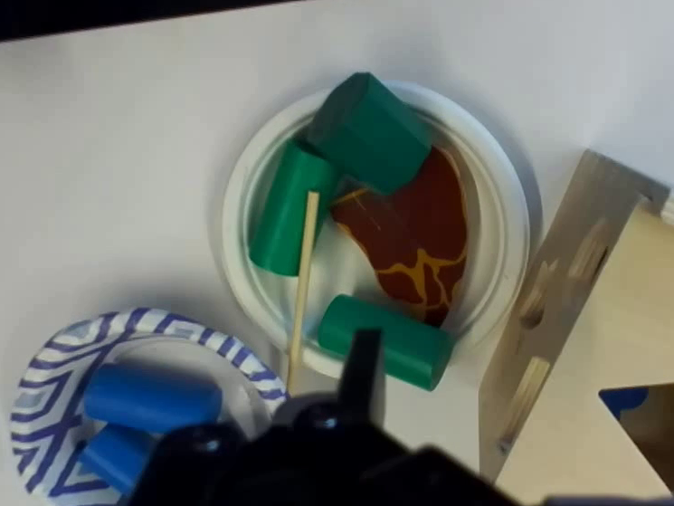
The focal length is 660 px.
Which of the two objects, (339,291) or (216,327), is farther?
(216,327)

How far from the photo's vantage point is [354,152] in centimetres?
28.7

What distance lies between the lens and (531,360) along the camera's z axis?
23.0cm

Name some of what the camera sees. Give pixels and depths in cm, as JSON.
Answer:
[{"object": "plate", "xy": [514, 212], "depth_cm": 30.6}, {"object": "bowl", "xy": [39, 403], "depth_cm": 35.8}]

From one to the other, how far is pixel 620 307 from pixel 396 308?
153mm

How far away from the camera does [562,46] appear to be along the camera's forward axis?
30.1cm

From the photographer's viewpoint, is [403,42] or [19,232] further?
[19,232]

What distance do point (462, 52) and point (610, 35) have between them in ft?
0.225

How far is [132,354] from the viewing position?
1.229 ft

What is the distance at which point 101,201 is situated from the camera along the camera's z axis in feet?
1.186

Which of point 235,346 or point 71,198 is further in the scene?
point 71,198

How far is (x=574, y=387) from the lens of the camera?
202mm

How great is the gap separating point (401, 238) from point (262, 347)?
100mm

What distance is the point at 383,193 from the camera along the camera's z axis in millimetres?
300

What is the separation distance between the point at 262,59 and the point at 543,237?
16.0 centimetres

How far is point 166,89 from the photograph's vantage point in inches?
13.41

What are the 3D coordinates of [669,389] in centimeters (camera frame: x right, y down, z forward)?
(10.7, 4.4, 20.1)

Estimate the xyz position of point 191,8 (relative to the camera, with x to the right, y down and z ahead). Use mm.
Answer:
(-67, -116, 333)
